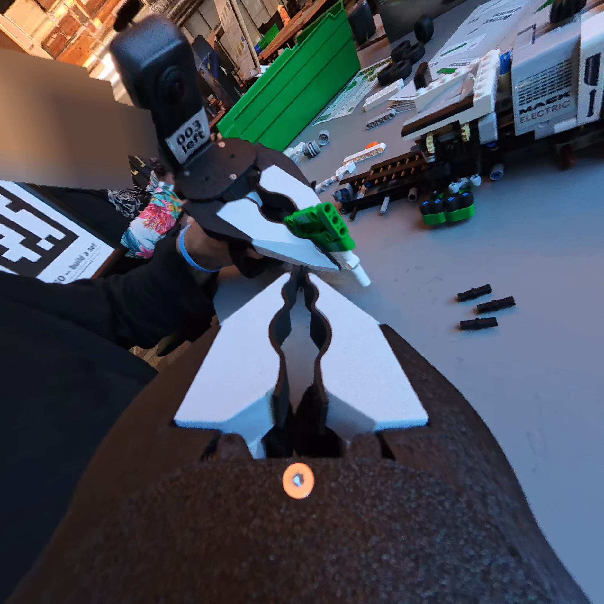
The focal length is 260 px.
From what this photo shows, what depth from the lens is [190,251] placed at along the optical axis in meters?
0.285

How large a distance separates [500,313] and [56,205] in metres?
0.809

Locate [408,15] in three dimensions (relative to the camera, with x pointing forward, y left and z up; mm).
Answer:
(437, -180, 483)

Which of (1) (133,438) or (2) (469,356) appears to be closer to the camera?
(1) (133,438)

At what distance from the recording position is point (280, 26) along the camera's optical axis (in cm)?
382.8

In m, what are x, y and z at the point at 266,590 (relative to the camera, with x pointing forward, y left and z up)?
(0.038, 0.005, -0.042)

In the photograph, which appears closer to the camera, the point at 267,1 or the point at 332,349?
the point at 332,349

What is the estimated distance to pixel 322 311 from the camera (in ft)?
0.337

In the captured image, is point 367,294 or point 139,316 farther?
point 139,316

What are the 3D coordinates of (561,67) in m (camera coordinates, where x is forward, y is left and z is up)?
(0.122, -0.124, 0.111)

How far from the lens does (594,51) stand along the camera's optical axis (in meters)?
0.111

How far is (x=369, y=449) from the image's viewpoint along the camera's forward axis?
0.057 m

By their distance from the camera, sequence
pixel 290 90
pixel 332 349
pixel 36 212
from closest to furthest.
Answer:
pixel 332 349, pixel 290 90, pixel 36 212

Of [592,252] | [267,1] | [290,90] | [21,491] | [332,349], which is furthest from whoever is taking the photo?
[267,1]

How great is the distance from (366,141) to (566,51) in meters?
0.234

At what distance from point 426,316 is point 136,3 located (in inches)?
188.59

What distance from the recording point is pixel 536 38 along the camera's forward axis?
5.22 inches

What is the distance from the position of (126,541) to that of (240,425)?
0.090ft

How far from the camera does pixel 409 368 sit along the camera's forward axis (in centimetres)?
7.8

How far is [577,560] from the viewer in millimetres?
82

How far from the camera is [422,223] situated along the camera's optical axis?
0.655 feet

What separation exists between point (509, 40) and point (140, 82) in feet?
1.063

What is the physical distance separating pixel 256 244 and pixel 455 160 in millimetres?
143
